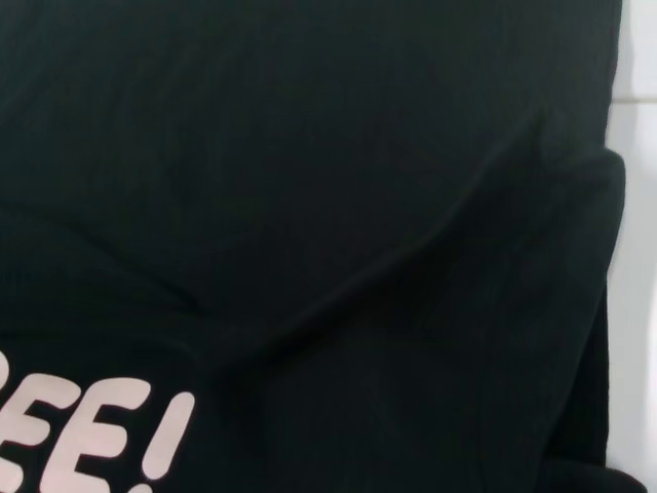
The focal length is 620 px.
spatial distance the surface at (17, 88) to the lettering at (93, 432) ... 0.296 m
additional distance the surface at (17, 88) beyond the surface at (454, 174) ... 0.161 m
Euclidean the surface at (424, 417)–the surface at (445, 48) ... 0.208 m
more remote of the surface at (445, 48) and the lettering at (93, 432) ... the surface at (445, 48)
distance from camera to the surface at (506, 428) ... 0.226 m
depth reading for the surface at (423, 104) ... 0.328 m
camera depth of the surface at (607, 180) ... 0.269 m
